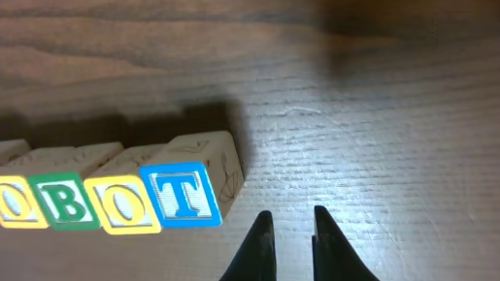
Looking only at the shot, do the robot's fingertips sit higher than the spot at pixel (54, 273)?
yes
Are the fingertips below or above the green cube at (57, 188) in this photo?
below
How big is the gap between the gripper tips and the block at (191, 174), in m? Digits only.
0.047
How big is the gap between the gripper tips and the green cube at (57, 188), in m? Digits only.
0.111
